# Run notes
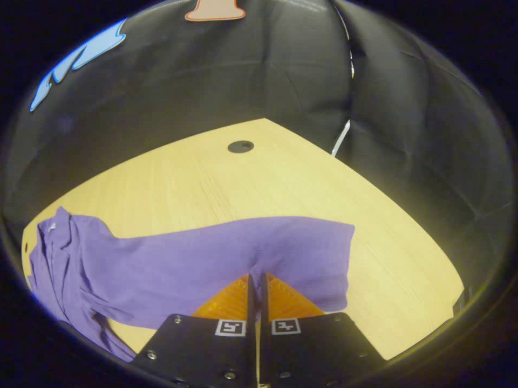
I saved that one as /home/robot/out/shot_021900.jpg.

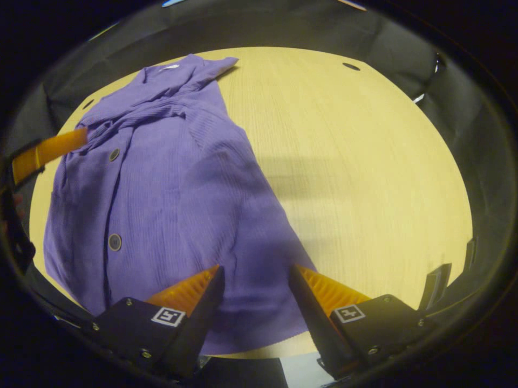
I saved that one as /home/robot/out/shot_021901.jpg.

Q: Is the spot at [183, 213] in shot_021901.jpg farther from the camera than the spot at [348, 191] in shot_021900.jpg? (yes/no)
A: No
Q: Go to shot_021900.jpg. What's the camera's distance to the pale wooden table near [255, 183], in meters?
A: Roughly 0.254 meters
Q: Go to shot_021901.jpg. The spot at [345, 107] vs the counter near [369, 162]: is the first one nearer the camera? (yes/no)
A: No
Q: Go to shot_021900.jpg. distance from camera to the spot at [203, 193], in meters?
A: Roughly 0.243 meters
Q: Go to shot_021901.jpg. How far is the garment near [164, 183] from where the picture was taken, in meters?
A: Roughly 0.165 meters
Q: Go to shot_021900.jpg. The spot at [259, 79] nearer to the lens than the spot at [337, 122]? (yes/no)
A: Yes
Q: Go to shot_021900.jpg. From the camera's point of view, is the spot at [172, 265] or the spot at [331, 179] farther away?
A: The spot at [331, 179]
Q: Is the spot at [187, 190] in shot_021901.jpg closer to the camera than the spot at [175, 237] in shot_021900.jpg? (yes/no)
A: Yes
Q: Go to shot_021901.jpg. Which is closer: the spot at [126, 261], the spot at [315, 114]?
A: The spot at [126, 261]
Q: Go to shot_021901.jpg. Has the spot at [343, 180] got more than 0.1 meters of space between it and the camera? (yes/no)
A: Yes
